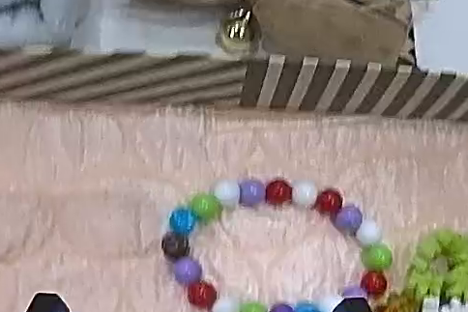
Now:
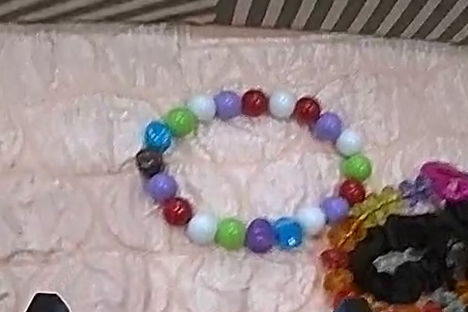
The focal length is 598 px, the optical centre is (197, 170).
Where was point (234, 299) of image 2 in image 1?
out of view
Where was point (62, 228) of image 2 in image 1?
[89, 306]
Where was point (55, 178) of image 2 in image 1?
[83, 258]
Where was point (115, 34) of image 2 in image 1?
[143, 115]
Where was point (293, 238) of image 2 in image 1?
out of view
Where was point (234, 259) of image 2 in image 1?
out of view
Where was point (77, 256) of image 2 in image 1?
out of view
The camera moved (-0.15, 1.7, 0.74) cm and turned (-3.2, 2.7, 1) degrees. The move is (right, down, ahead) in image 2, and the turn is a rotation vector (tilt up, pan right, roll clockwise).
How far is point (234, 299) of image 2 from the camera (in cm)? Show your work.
Match in image 1: out of view, so can't triangulate
Depth by eye ≈ 18.1 cm
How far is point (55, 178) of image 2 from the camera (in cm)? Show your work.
Match in image 1: (83, 258)
Lens distortion: small
Without the rotation = (83, 258) rotated by (3.2, -2.7, -1) degrees = (56, 227)
Disparity in y = 227 − 178 = 49 px
Pixels from centre = 227 − 170 = 57 px
Depth = (focal length × move down − pixels from centre × move ahead) / disparity = (598 × 1.7 − 57 × 0.74) / 49 = (1016.6 − 42.18) / 49 = 974.42 / 49 = 19.9 cm
